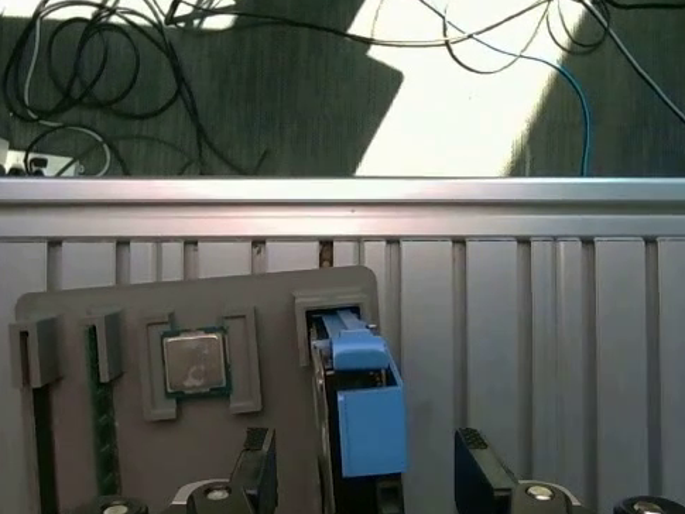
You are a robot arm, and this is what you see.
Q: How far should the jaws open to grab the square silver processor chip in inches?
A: Roughly 1.4 inches
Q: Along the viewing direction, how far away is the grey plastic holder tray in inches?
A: Roughly 12.4 inches
